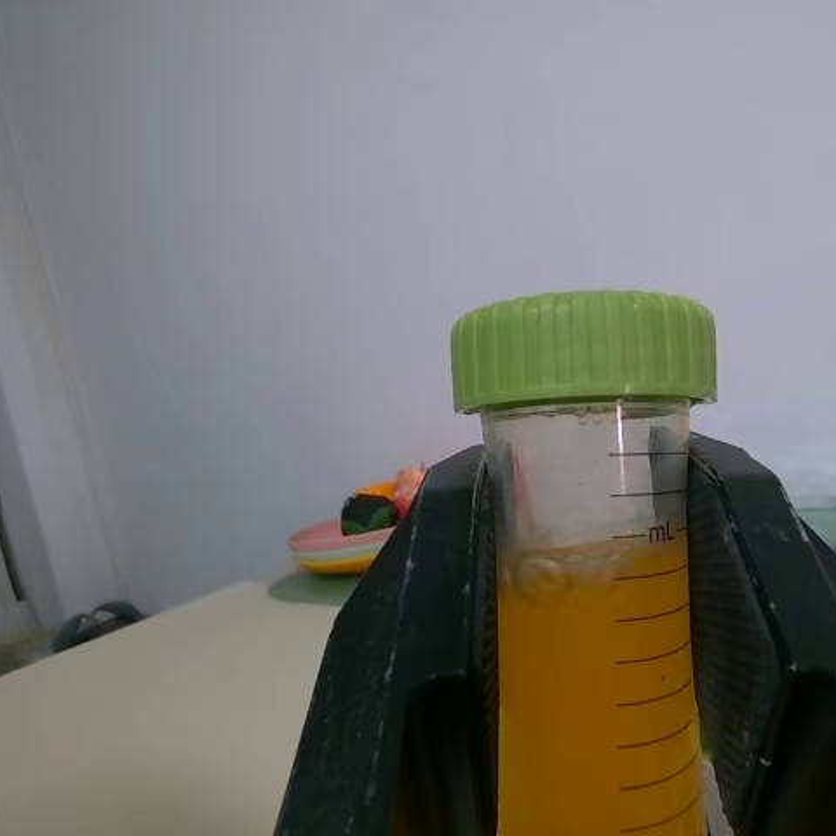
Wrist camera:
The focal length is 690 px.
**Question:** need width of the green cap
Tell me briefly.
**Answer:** The green cap is approximately 0.012 meters in width.

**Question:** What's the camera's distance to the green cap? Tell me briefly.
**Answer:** In camera coordinates, the green cap has a depth of 0.079 meters.

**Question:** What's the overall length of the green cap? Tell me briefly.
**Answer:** The longest side of the green cap is approximately 0.034 meters.

